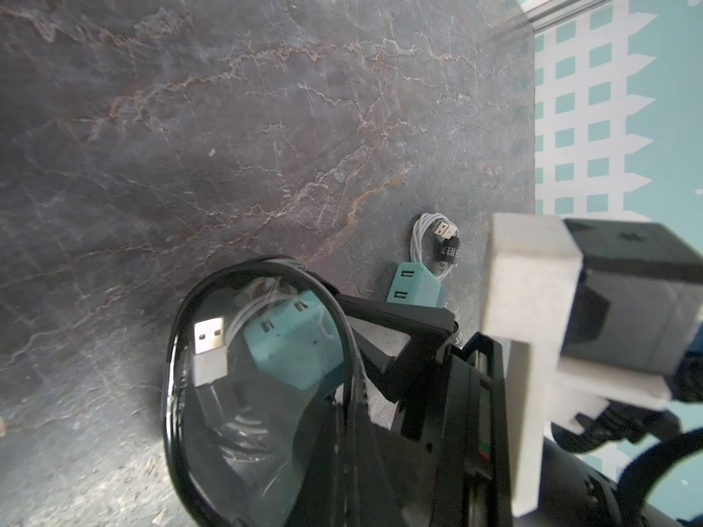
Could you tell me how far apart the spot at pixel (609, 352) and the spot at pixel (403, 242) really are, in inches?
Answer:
7.4 in
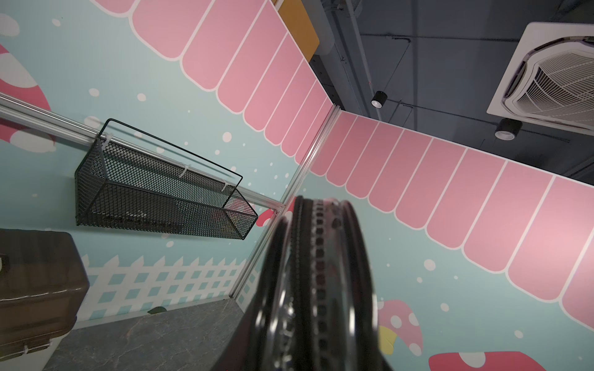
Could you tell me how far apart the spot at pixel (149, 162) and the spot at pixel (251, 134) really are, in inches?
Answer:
12.2 in
